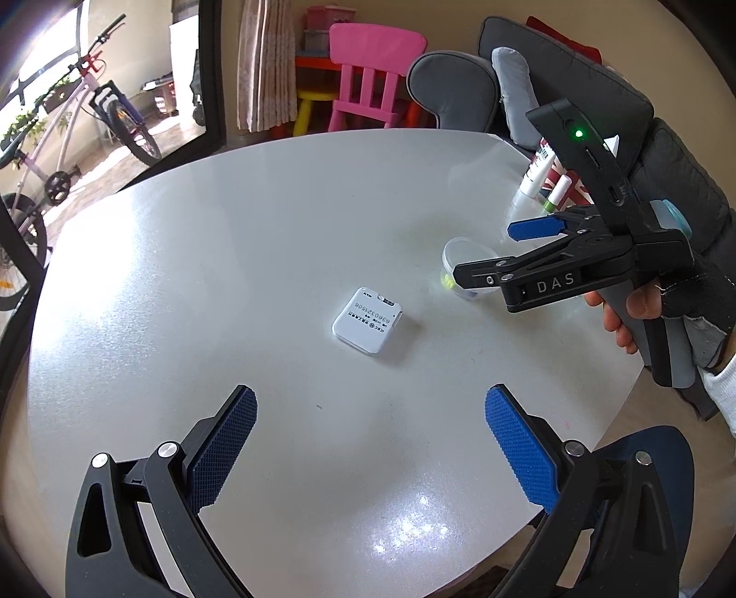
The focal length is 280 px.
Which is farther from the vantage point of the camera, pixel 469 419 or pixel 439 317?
pixel 439 317

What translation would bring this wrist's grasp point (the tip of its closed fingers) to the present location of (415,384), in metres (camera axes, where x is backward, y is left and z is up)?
(-0.064, -0.031, -0.016)

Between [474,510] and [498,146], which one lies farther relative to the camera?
[498,146]

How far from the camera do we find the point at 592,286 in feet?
0.364

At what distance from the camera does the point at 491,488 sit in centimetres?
15.8

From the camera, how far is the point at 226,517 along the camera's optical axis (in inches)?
4.93

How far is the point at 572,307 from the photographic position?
0.263 metres

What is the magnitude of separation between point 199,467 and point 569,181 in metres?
0.486

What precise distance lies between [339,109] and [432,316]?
3.666ft

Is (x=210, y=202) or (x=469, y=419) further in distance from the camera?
(x=210, y=202)

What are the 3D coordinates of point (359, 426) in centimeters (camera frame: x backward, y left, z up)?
(-17.3, 0.8, -7.4)

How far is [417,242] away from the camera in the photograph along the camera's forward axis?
271mm

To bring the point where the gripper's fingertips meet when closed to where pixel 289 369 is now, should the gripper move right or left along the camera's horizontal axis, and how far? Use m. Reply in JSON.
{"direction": "left", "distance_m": 0.057}

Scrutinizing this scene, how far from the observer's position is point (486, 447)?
17.5 centimetres

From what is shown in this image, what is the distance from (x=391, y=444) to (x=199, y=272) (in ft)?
0.692

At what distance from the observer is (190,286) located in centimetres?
20.8

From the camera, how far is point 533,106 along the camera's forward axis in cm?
45.1

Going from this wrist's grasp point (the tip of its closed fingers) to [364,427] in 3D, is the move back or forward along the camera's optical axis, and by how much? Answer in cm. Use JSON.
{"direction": "forward", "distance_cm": 4.3}

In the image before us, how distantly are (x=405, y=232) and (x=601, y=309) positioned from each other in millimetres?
269

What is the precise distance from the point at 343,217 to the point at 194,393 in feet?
0.693

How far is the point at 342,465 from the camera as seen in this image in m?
0.158

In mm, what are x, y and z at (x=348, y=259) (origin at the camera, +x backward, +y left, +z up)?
(-246, 20, 47)

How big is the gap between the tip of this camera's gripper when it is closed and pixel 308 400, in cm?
6.7

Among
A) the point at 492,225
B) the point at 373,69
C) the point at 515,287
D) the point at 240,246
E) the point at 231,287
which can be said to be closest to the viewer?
the point at 515,287

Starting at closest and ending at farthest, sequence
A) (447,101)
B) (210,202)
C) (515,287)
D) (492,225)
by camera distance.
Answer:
1. (515,287)
2. (210,202)
3. (492,225)
4. (447,101)

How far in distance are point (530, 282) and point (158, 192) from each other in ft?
1.366

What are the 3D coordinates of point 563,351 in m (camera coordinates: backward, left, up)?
(-0.229, -0.186, -0.038)
